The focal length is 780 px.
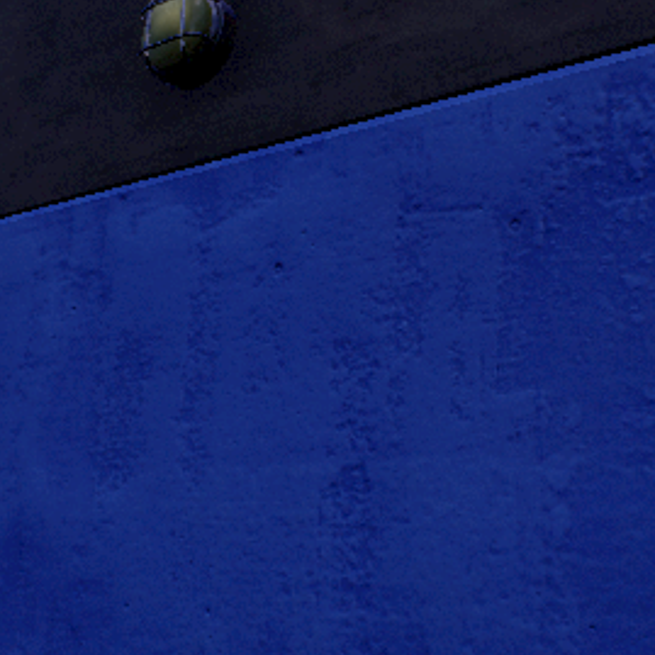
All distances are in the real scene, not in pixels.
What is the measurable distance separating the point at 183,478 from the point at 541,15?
2.30 m

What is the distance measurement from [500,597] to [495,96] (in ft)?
5.67

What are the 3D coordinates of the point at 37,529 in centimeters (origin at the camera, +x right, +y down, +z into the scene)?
(-126, 89, 382)

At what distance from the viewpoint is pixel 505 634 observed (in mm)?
2447

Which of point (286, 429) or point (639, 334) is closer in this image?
point (639, 334)

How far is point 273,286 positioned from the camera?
3235mm

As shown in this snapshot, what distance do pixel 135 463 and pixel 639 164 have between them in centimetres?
240

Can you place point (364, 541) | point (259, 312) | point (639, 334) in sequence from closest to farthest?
point (639, 334) → point (364, 541) → point (259, 312)

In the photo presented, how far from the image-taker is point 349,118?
3149 millimetres

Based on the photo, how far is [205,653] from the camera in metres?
3.13

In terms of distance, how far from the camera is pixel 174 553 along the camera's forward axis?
10.9ft

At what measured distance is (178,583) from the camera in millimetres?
3269

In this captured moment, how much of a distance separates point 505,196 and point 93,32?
8.77 ft

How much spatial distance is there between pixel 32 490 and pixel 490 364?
235 centimetres

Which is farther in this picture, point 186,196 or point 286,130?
point 186,196

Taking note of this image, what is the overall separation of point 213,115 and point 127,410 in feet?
4.49

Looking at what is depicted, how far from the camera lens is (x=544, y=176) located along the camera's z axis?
2.60 m

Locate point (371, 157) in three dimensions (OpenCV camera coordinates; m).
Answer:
(0.19, -0.68, 3.05)

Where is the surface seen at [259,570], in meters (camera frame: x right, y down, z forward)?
(-0.23, 0.89, 3.05)

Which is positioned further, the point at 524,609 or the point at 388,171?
the point at 388,171

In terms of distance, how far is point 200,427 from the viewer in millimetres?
3341

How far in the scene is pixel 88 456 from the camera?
12.1 ft

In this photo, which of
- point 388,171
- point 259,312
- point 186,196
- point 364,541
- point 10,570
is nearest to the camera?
point 364,541
